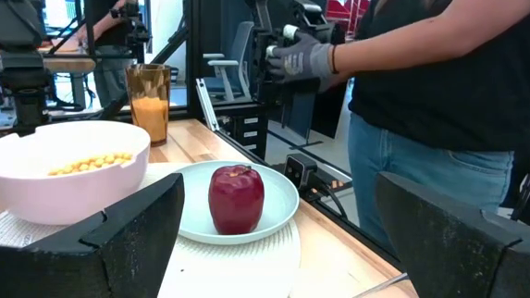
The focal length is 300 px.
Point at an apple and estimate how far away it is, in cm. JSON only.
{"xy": [236, 188], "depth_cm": 32.5}
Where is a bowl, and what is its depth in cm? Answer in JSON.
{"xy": [57, 200], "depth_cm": 31.1}
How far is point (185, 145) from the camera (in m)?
0.642
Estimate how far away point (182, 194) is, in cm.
10.7
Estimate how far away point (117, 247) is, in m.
0.065
